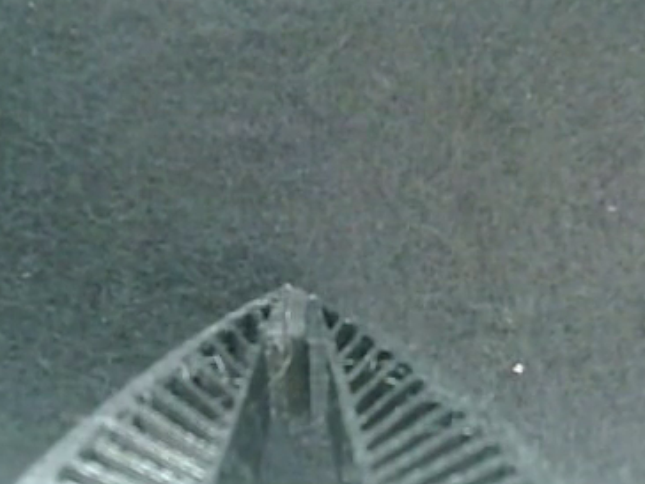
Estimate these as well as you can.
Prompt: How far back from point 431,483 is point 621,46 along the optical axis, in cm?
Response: approx. 6.0 centimetres

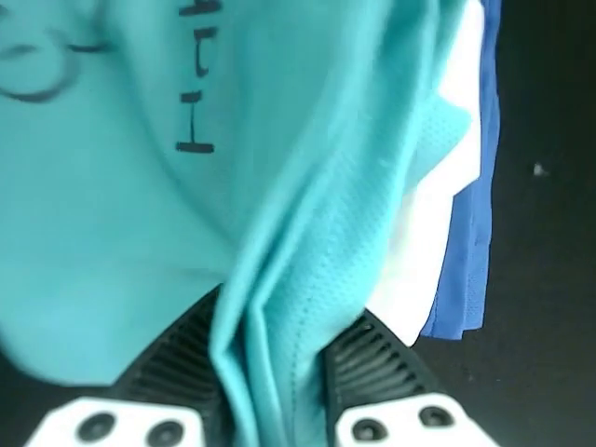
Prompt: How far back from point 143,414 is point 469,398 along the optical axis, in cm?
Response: approx. 19.1 centimetres

